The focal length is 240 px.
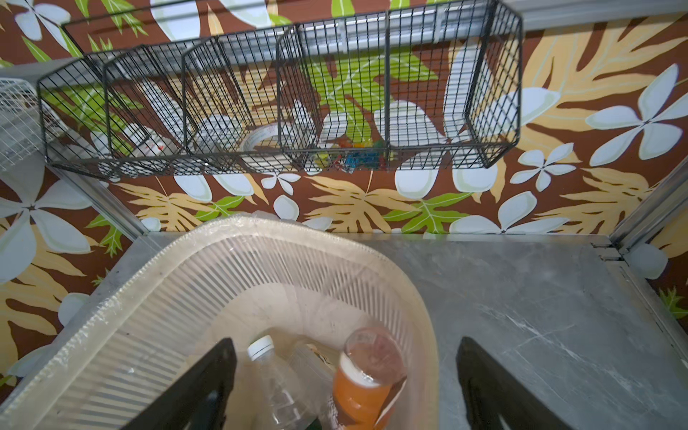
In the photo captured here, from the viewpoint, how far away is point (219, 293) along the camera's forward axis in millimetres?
270

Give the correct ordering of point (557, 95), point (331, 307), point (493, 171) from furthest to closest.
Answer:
1. point (493, 171)
2. point (557, 95)
3. point (331, 307)

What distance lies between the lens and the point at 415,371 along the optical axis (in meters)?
0.156

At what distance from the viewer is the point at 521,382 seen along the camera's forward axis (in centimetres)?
36.1

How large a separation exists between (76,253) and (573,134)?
3.440 feet

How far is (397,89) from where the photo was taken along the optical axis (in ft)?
1.204

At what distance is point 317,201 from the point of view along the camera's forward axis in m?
0.555

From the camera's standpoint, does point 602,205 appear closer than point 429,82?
No

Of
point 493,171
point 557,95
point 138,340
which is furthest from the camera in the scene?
point 493,171

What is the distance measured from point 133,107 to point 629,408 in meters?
0.888

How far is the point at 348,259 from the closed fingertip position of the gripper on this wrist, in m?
0.115

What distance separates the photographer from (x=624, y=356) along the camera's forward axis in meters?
0.364

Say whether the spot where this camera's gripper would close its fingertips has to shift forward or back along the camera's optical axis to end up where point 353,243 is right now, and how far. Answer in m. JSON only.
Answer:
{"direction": "forward", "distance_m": 0.100}

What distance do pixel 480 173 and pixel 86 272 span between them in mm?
933

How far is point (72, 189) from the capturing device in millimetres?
575

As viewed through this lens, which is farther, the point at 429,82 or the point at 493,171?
the point at 493,171

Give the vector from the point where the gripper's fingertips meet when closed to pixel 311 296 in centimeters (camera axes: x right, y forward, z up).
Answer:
(-3.7, 19.6, -4.3)

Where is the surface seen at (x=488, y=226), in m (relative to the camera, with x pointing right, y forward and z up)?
(0.326, 0.541, -0.027)

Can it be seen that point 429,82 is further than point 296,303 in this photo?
Yes

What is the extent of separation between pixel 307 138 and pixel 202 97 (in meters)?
0.193

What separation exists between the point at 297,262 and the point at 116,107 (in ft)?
1.568

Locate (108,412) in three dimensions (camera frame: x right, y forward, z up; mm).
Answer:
(-189, 193, -149)

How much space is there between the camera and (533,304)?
430 mm

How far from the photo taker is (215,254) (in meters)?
0.247

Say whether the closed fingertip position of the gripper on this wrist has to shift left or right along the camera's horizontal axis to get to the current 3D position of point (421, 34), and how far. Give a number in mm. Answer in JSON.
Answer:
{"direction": "right", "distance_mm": 94}

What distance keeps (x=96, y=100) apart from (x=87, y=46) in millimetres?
97

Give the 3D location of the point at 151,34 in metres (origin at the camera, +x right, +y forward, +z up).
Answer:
(-0.279, 0.351, 0.244)
